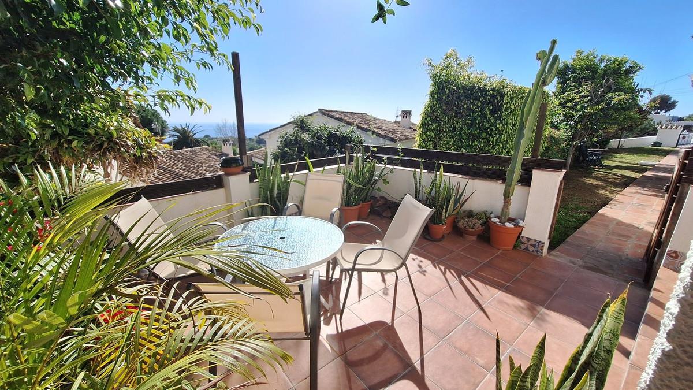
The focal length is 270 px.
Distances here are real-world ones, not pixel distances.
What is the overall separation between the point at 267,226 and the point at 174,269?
0.81 m

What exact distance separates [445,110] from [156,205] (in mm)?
6167

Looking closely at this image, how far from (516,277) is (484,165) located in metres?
1.73

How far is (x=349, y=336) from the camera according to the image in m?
2.11

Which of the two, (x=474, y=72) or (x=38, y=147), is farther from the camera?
(x=474, y=72)

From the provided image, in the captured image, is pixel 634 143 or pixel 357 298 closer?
pixel 357 298

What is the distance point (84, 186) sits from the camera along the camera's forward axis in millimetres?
1613

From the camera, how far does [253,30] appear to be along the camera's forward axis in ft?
8.04

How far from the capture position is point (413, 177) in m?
4.52

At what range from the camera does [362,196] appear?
4445 mm

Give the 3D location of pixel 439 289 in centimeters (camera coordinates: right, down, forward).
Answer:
(93, 94, 272)

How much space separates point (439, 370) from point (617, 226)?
4.79m

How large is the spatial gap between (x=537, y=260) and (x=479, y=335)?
69.6 inches

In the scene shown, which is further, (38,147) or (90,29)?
(38,147)

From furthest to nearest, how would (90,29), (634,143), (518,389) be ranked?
(634,143)
(90,29)
(518,389)

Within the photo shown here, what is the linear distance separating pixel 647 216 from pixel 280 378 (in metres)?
6.86

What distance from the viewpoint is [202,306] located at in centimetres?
105

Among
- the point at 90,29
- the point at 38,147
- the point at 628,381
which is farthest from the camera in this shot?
the point at 38,147

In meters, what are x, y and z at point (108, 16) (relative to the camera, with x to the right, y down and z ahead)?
(-1.14, -0.86, 1.30)

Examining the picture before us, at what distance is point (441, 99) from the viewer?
6.57 metres

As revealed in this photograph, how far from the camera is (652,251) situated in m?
2.86

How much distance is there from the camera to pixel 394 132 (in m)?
11.5

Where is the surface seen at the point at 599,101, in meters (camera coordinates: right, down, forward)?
(8.53, -3.13, 9.15)
